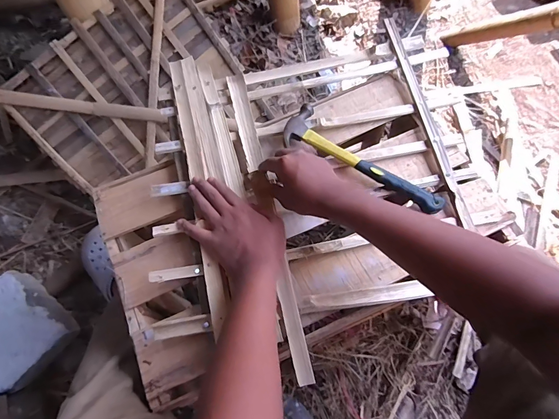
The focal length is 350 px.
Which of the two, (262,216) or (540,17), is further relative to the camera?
(540,17)

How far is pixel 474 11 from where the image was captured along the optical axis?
51.09 inches

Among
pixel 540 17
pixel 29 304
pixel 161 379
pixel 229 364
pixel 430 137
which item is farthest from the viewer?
pixel 540 17

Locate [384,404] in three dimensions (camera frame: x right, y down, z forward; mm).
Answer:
(217, 405, 736)

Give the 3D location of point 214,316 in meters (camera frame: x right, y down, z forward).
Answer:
(-0.087, 0.141, 0.459)

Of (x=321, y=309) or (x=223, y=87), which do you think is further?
(x=223, y=87)

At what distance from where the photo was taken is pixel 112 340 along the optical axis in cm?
55.1

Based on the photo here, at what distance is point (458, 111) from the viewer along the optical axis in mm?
1032

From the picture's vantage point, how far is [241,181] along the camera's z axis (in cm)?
55.8

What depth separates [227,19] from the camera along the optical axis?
1.198 m

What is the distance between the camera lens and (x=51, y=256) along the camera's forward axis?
0.887m

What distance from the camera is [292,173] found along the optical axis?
46.0 cm

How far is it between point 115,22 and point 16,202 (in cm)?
54.9

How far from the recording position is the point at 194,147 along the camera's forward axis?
0.573 metres

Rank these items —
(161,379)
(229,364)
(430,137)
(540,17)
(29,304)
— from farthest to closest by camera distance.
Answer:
1. (540,17)
2. (29,304)
3. (430,137)
4. (161,379)
5. (229,364)

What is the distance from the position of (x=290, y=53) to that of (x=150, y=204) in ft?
2.695

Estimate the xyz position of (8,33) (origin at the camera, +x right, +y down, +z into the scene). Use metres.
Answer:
(-0.963, -0.624, 1.208)

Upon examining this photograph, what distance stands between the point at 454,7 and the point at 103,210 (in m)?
1.384

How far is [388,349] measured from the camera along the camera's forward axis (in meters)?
0.778

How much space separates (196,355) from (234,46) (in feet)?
3.262

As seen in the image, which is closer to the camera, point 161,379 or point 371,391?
point 161,379

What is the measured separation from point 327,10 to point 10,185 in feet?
3.683

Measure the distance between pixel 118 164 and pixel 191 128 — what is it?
1.247 feet
